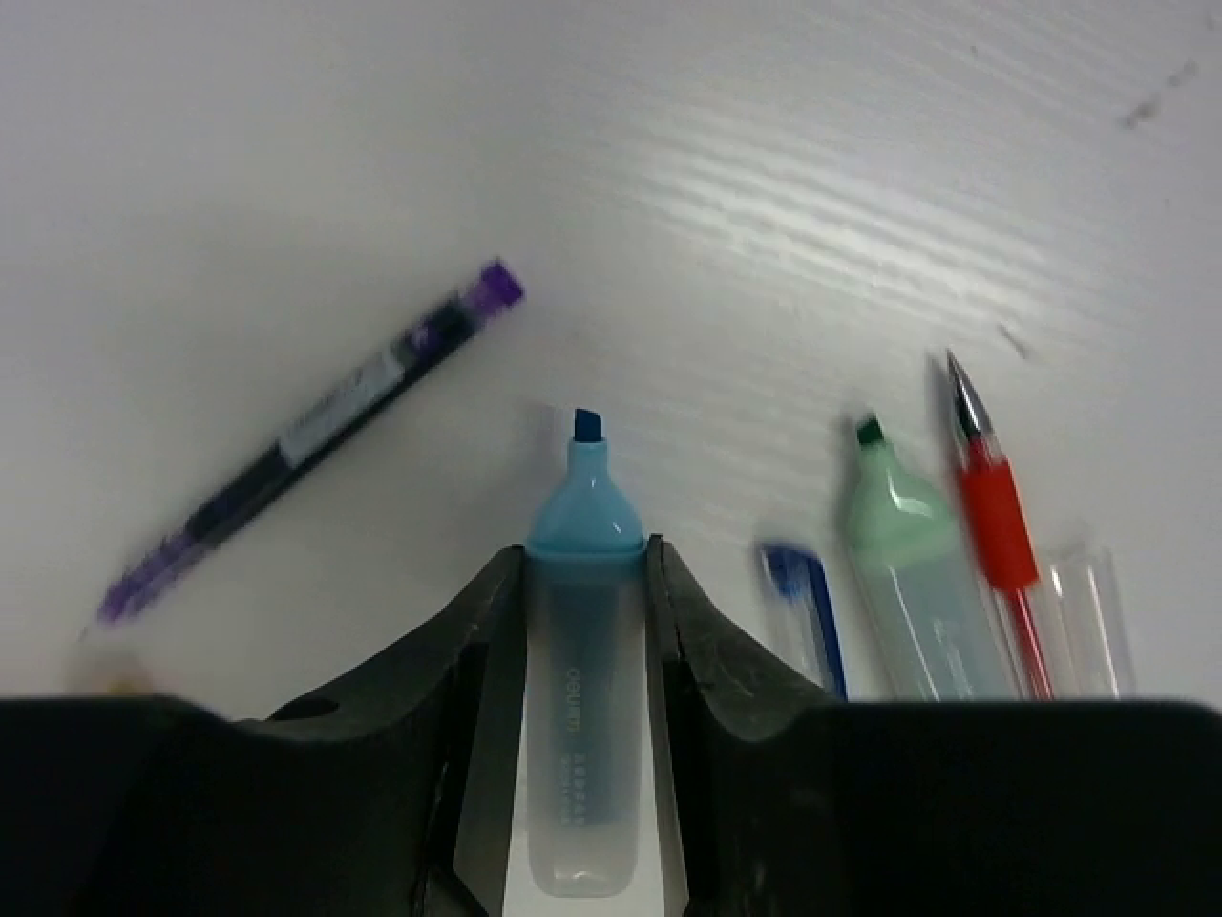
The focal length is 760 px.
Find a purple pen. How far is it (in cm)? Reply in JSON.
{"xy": [375, 383], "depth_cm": 14.9}
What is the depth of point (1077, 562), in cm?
17.0
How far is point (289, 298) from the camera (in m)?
0.150
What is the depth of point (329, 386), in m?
0.154
